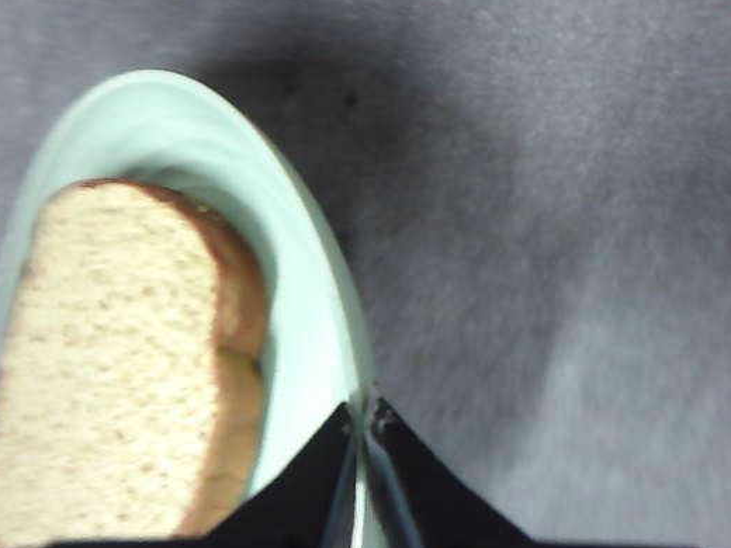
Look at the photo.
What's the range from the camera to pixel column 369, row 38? 0.215 m
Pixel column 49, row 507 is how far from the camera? 0.190 m
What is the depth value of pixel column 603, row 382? 0.188 m
